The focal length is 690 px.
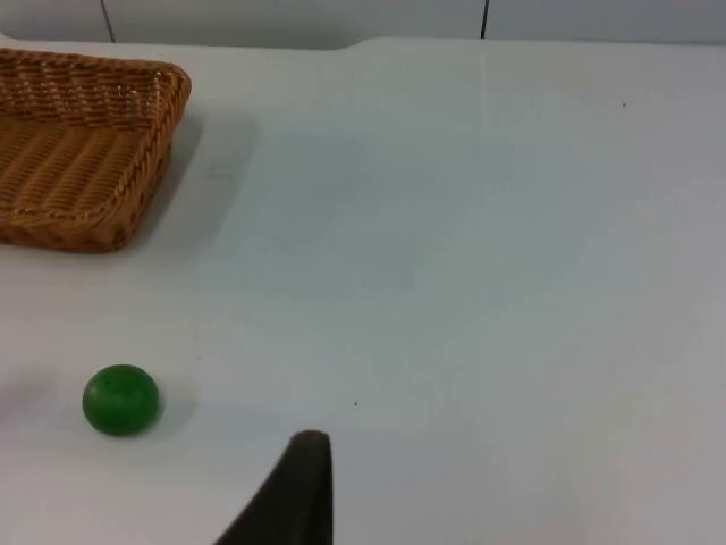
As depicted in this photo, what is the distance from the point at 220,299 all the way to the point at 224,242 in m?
0.058

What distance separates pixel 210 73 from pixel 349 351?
1.227 feet

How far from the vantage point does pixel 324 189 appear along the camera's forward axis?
0.588 m

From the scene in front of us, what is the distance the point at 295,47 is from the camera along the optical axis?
30.73 inches

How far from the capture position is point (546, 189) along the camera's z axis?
588 mm

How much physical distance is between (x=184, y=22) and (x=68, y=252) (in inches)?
13.76

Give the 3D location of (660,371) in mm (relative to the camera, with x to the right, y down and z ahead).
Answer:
(201, 54, 469)

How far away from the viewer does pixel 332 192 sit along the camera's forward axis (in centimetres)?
58.5

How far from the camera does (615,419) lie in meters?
0.446

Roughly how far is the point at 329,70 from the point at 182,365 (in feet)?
1.220

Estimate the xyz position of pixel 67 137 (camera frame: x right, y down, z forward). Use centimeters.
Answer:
(-26.4, -13.9, 62.7)

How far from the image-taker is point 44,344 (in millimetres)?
483

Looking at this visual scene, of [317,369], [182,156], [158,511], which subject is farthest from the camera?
[182,156]

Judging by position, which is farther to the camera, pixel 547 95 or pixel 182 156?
pixel 547 95

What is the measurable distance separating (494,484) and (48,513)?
26.2cm

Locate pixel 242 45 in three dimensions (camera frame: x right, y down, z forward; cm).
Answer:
(-13.4, -27.7, 78.2)

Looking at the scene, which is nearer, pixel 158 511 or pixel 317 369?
pixel 158 511

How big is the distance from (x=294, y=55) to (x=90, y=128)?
222 mm

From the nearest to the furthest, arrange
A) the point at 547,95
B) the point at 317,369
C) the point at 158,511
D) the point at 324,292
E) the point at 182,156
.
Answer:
the point at 158,511 → the point at 317,369 → the point at 324,292 → the point at 182,156 → the point at 547,95

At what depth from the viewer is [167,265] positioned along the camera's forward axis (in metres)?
0.532

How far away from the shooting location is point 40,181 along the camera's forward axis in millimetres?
587

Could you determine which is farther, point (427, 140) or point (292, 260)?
point (427, 140)

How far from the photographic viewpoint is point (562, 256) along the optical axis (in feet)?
1.765
